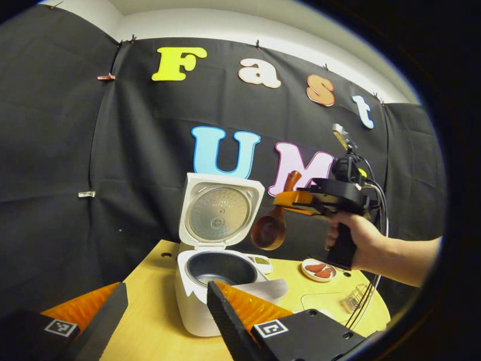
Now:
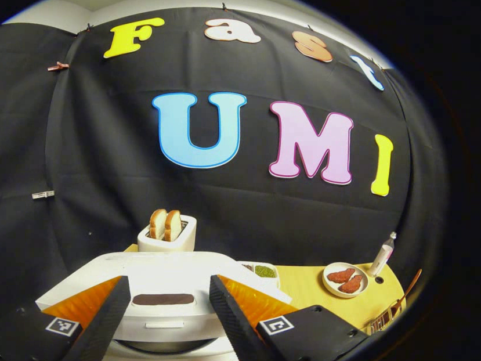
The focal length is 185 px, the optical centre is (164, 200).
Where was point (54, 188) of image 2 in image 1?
[95, 189]
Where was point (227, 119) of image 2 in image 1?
[244, 152]
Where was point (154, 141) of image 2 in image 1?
[189, 162]
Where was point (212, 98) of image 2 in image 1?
[236, 135]
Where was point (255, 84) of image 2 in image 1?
[268, 126]
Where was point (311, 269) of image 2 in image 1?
[294, 262]
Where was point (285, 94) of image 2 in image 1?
[287, 136]
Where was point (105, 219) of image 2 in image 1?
[138, 218]
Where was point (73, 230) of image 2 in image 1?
[106, 226]
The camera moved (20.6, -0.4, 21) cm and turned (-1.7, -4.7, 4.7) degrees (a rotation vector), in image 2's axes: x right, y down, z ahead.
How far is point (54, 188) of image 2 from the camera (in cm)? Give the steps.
In image 1: (95, 189)
Lens distortion: too large to triangulate
Estimated depth: about 73.8 cm
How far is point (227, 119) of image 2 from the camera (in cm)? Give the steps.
In image 1: (244, 152)
Lens distortion: too large to triangulate
Estimated depth: about 53.0 cm
